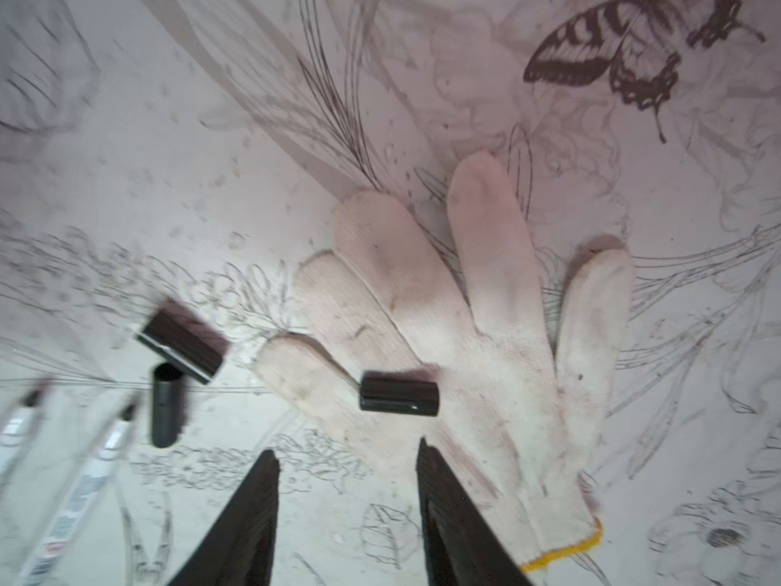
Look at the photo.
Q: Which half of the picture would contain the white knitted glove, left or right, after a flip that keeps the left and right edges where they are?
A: Right
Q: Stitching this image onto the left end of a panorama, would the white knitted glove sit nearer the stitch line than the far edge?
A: Yes
